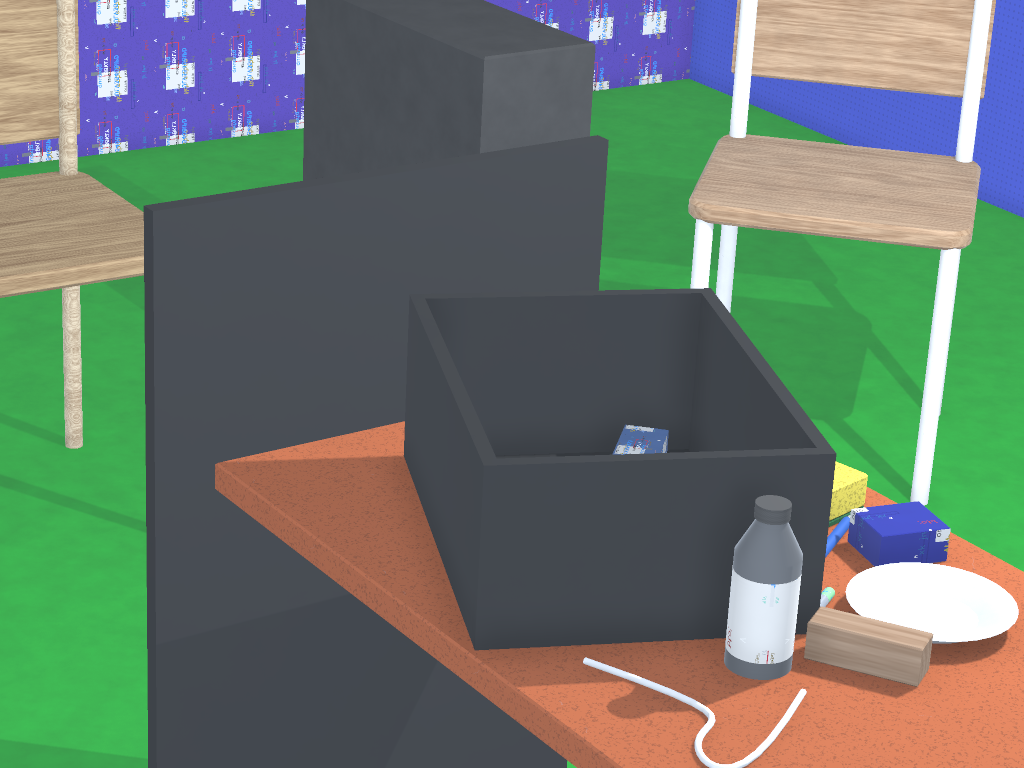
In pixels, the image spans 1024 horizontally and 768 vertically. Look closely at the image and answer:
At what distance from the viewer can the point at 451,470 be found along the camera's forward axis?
2.143 m

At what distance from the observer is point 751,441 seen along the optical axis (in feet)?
7.356

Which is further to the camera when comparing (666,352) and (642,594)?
(666,352)

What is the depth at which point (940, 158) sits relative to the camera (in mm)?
4087

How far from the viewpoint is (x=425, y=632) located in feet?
6.892

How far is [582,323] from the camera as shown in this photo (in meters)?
2.383

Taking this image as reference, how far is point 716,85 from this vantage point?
615.5cm

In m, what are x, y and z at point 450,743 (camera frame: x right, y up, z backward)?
(-0.071, -0.417, -2.842)

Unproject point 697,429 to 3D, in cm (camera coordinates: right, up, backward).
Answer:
(18.4, -4.5, -242.3)

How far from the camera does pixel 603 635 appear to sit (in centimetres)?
207.2

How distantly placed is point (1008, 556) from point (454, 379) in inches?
71.02

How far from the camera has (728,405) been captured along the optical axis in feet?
7.588

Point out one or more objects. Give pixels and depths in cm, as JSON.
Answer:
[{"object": "bottle", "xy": [764, 594], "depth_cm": 200.1}, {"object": "box", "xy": [898, 534], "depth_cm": 222.5}]

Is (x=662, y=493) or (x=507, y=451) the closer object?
(x=662, y=493)

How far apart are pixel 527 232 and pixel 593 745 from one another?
0.855 metres

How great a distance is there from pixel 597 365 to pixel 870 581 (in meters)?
0.379

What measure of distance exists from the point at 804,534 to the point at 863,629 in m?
0.094

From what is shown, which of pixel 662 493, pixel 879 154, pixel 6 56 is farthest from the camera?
pixel 879 154
